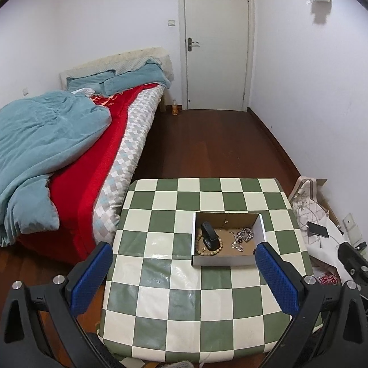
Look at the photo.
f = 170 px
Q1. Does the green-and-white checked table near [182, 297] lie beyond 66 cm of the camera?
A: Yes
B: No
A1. B

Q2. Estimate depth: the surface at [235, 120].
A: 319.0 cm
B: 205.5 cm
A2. B

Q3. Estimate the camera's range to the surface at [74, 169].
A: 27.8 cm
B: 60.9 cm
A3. B

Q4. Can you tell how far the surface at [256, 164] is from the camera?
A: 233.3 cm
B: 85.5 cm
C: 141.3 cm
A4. C

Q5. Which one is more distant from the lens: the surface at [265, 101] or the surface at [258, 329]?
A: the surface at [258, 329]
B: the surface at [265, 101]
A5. B

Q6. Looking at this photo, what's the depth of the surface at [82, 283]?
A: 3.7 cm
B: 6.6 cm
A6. B

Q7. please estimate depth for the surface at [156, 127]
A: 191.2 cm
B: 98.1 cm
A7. A

